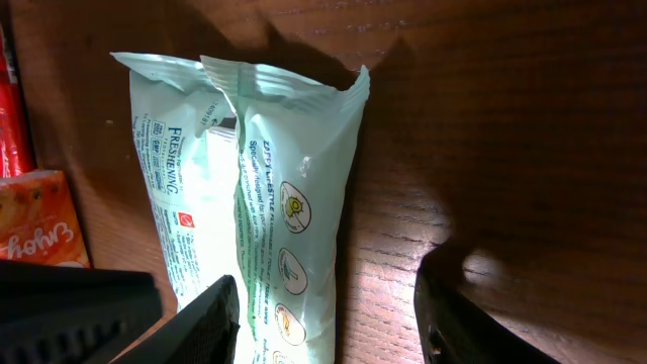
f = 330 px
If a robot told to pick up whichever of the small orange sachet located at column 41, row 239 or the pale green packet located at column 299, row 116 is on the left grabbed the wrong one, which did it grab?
the pale green packet
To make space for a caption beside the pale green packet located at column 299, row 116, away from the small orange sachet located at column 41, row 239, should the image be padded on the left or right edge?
right
